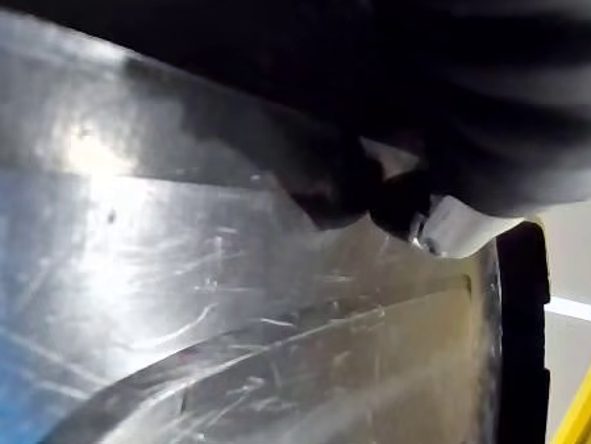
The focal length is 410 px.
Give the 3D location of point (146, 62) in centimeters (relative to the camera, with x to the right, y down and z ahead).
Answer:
(-2.4, -2.5, 6.9)

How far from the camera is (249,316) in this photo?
83mm

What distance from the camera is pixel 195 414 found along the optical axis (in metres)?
0.07

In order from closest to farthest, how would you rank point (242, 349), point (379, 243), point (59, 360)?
point (59, 360) < point (242, 349) < point (379, 243)

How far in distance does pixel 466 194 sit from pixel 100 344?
0.07 metres

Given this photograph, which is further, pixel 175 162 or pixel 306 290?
pixel 306 290

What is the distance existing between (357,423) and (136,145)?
0.281 feet

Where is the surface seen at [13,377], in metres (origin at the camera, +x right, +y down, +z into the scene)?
(-0.040, 0.022, 0.056)

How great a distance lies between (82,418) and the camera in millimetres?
61

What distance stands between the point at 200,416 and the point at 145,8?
7.0 centimetres

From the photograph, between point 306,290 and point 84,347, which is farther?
point 306,290

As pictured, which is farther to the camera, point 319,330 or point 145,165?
point 319,330

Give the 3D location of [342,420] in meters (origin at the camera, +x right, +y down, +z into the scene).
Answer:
(0.012, 0.051, 0.100)

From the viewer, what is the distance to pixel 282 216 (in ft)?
0.29

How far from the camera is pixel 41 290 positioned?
0.06 metres

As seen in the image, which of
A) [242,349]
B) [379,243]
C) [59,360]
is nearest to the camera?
[59,360]

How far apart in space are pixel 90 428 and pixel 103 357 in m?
0.01

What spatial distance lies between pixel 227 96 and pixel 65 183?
0.03 meters

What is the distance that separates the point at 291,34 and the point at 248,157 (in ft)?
0.08

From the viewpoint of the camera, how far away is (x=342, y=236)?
10.1 centimetres

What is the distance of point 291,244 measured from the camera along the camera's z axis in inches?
3.58

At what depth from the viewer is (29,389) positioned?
0.06 m

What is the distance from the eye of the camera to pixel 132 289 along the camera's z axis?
6.8cm
